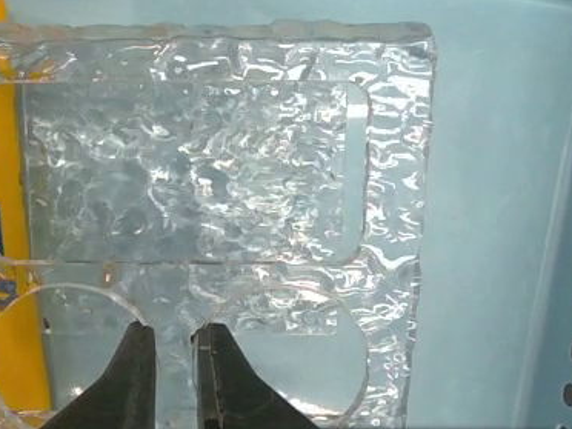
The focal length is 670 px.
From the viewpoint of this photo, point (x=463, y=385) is 24.9cm away.
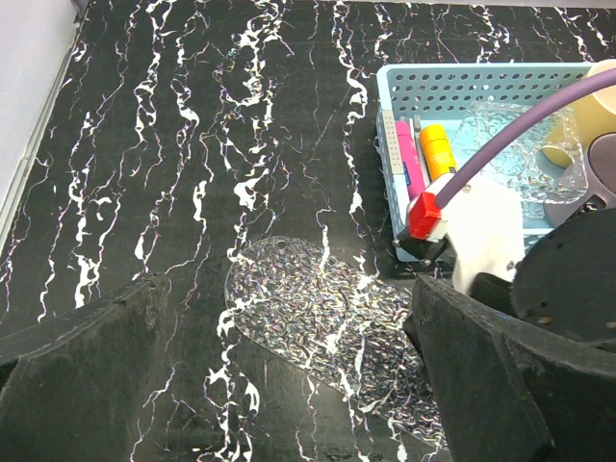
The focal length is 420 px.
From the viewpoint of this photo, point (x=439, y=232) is 21.5cm away.
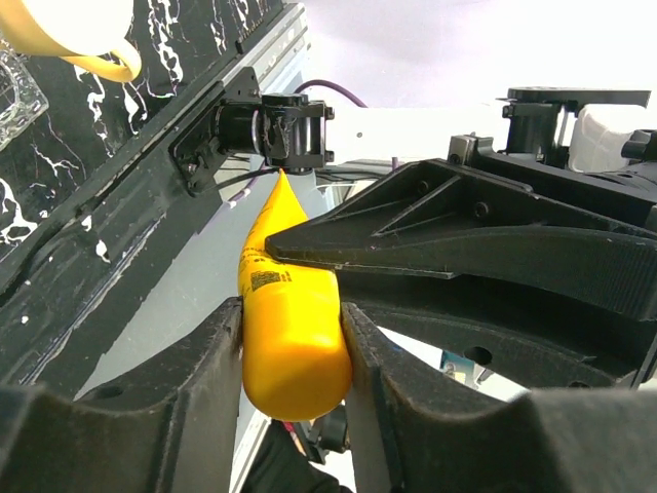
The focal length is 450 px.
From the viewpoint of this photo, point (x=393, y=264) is 15.3cm away.
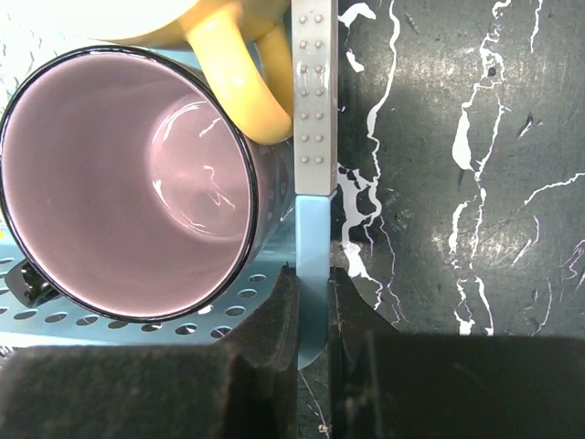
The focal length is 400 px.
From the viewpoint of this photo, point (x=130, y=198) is 17.4cm away.
